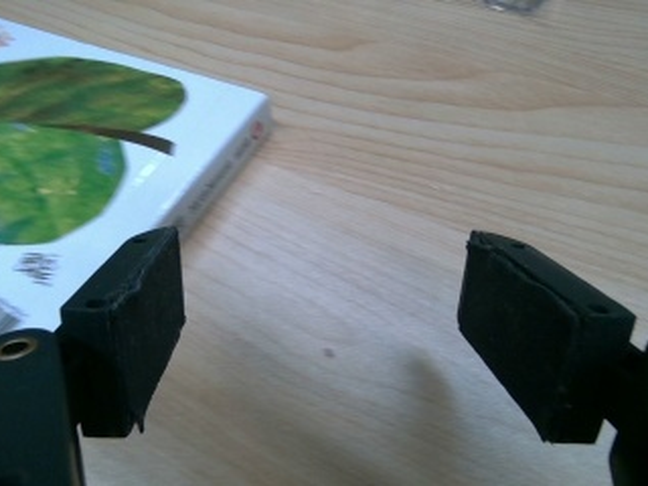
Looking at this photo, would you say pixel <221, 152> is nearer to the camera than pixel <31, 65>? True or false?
true
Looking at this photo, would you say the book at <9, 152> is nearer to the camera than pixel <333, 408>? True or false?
false
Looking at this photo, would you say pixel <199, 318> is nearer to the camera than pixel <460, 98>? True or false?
true
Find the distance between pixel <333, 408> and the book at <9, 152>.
about 13.3 cm
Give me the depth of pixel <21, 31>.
about 18.4 cm
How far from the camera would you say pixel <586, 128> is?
about 16.9 cm
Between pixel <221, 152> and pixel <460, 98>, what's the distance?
about 9.8 cm
